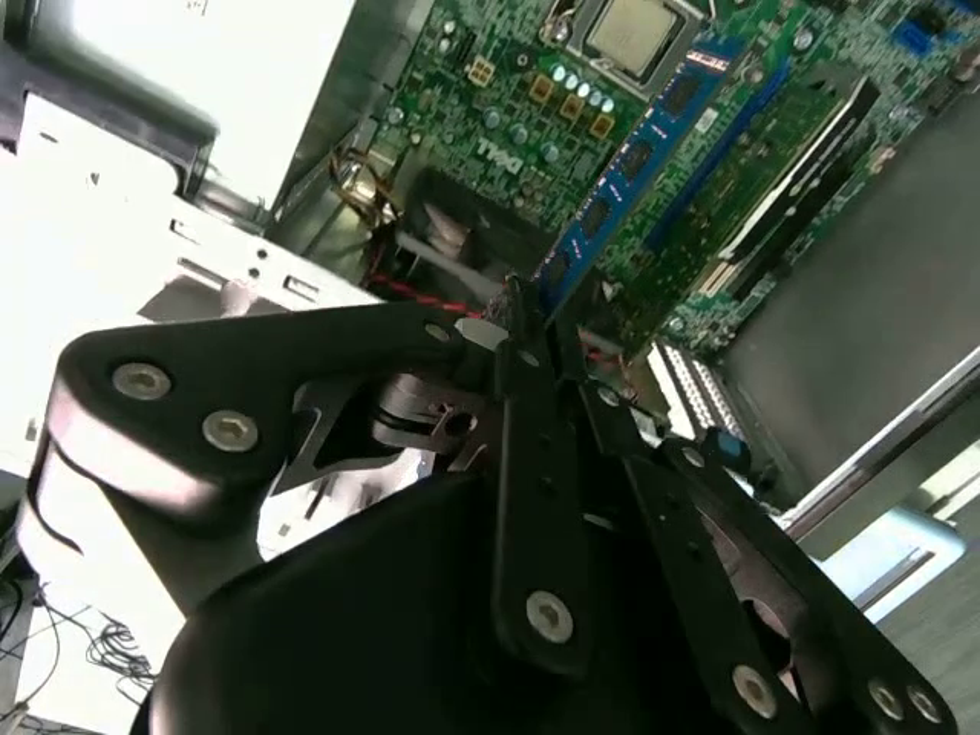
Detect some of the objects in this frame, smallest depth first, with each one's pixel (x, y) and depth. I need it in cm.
- green computer motherboard: [527, 104]; 31.0 cm
- black cable: [115, 648]; 171.8 cm

